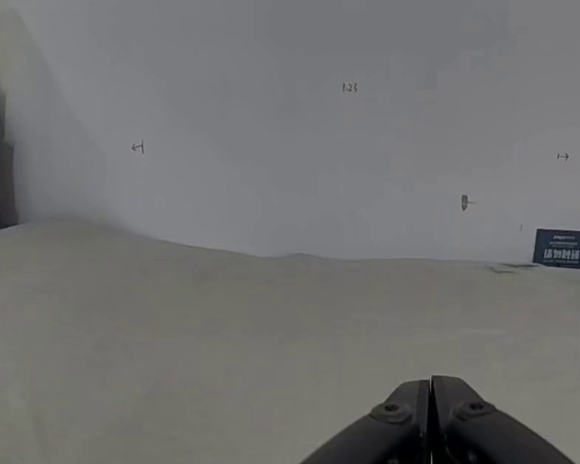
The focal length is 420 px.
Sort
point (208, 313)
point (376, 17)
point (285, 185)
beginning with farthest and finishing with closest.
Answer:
point (285, 185), point (376, 17), point (208, 313)

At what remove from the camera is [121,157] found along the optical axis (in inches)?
51.14

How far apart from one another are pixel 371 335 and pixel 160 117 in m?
0.903

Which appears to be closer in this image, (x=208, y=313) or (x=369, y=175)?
(x=208, y=313)

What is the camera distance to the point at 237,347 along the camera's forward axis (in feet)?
2.267

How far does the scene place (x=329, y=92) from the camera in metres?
1.087

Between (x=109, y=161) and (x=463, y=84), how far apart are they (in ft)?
3.628

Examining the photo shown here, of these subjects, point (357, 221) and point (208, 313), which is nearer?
point (208, 313)

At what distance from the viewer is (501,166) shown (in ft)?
3.336

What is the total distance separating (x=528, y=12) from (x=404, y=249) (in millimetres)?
756

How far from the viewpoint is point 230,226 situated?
125.2cm

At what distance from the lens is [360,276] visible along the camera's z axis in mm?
993

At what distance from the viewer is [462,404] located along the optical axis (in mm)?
84

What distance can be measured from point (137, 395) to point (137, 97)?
952 mm

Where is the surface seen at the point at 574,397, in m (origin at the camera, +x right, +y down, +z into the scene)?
(0.387, 0.255, 0.476)

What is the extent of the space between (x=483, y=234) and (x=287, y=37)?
77.6 cm

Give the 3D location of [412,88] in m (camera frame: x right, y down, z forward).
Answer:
(0.308, -0.381, 1.028)

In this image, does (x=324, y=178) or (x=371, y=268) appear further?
(x=324, y=178)

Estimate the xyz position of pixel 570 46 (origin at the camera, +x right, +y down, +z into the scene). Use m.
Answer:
(0.735, -0.515, 0.881)

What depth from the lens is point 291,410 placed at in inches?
21.08

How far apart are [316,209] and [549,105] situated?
713mm

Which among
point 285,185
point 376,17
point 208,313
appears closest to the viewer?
point 208,313

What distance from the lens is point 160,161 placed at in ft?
4.147
